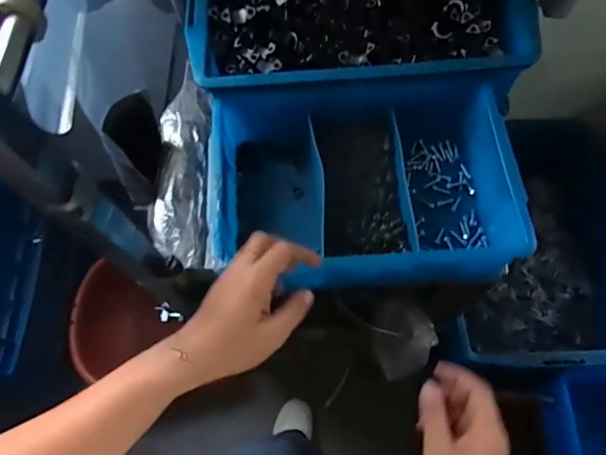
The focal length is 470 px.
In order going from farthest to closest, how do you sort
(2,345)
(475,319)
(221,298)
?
(475,319)
(2,345)
(221,298)

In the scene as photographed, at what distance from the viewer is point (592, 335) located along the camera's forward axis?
1210mm

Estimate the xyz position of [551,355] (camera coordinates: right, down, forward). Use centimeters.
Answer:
(59.1, 30.3, 111.5)

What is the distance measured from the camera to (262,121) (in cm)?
62.8

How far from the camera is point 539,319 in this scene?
1.240 m

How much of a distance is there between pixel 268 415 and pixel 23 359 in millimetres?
658

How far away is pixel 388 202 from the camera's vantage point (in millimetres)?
582

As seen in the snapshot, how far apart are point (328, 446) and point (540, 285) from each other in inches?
28.67

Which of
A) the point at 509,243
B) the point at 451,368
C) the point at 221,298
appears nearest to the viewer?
the point at 221,298

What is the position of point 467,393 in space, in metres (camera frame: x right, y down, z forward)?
(0.144, 0.146, 0.412)

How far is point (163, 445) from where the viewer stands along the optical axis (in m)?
1.294

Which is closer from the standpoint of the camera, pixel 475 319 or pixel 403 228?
pixel 403 228

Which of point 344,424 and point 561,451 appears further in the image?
point 344,424

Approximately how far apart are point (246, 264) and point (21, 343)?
986mm

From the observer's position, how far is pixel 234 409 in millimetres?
1356

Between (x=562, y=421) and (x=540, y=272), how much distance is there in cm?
37.1

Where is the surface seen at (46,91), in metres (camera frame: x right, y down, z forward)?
(-0.240, -0.127, 0.439)

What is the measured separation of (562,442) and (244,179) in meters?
0.983

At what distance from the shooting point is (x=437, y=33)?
0.612 metres

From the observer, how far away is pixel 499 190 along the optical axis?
0.541 metres

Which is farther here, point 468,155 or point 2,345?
point 2,345

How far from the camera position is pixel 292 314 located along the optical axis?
38.5 cm

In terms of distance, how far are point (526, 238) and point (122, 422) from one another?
421 mm
